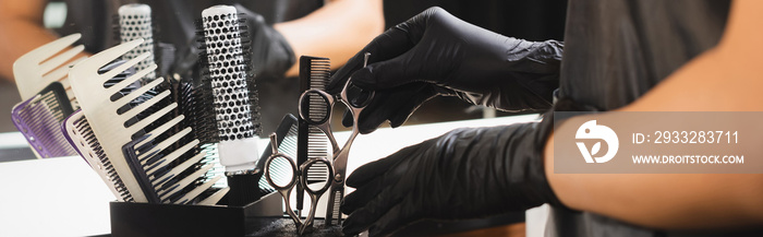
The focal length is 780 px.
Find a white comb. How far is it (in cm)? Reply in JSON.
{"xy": [123, 131], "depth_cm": 60.5}
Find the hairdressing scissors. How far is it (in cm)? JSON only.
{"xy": [325, 127], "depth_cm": 63.5}
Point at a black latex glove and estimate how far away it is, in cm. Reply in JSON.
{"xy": [449, 69], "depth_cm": 76.0}
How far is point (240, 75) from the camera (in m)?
0.632
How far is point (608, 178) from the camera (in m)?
0.495
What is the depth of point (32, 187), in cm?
86.7
